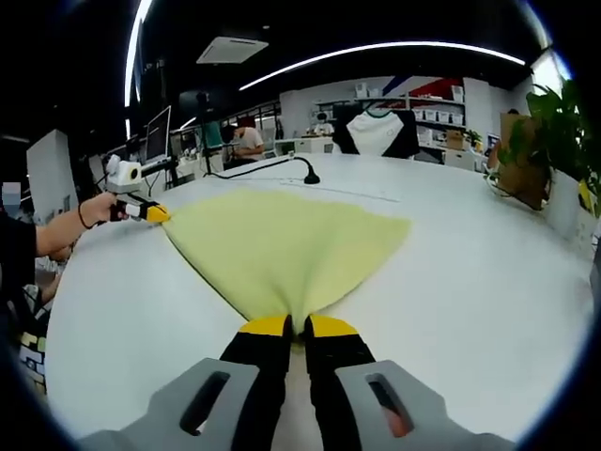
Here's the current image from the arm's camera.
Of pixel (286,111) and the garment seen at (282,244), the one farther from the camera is pixel (286,111).
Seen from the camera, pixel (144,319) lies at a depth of 12.1 centimetres.
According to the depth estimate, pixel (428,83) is 302.5 centimetres from the camera.
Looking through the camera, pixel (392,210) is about 27.9 centimetres away.
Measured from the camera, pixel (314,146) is 337.7 centimetres away.
